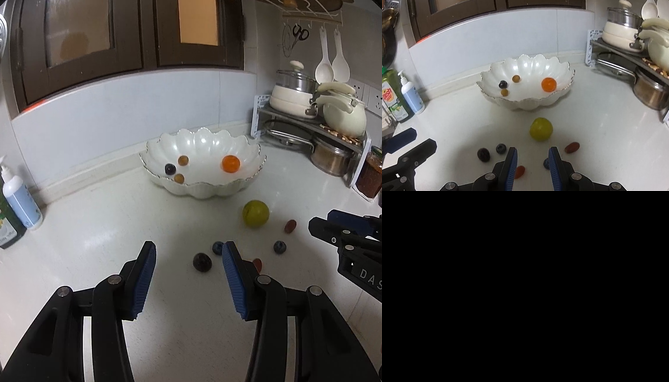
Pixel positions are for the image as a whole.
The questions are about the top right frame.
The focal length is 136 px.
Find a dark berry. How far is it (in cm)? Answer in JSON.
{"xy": [502, 84], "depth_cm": 42.2}
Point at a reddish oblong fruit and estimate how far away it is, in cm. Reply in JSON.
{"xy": [571, 147], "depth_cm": 25.2}
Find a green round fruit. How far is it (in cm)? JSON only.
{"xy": [541, 129], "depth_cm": 26.2}
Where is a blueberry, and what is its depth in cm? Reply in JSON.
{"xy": [501, 148], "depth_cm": 26.5}
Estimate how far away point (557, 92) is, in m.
0.29
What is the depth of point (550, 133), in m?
0.27
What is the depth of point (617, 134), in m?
0.28
